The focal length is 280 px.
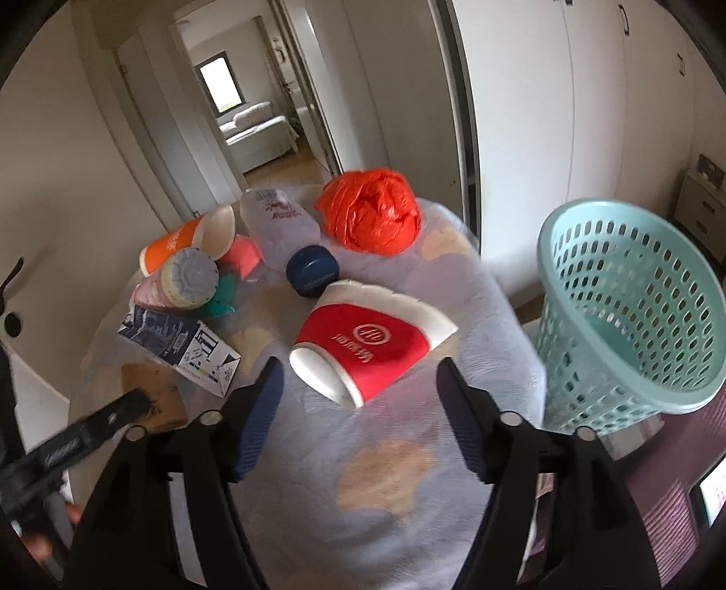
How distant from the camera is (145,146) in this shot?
141.4 cm

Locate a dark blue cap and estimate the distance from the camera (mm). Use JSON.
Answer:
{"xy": [313, 270], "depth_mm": 200}

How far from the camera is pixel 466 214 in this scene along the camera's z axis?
1.939 feet

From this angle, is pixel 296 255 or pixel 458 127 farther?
pixel 458 127

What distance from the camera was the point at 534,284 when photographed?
2.725ft

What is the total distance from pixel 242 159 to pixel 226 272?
3.550 m

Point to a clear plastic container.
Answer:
[277,223]

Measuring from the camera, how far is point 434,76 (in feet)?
1.339

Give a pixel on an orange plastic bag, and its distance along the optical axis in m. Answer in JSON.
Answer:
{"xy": [372, 218], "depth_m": 0.205}

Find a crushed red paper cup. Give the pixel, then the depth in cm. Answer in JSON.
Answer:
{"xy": [368, 341], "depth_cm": 14.3}

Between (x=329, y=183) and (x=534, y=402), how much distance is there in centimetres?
25.0

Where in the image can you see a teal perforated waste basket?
(635, 318)

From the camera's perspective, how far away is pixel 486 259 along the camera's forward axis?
2.131 ft

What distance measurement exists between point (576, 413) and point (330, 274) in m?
0.283

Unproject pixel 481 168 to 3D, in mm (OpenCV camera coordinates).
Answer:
(231, -246, 471)

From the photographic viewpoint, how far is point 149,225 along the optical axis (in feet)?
2.698

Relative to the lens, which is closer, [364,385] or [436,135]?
[364,385]

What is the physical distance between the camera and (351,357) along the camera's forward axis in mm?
133

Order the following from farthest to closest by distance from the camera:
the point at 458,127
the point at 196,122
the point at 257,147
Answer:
the point at 257,147, the point at 196,122, the point at 458,127

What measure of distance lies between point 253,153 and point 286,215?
140.59 inches

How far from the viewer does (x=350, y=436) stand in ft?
0.469

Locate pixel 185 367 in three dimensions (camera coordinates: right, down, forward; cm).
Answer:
(-11.5, 4.7, 15.0)
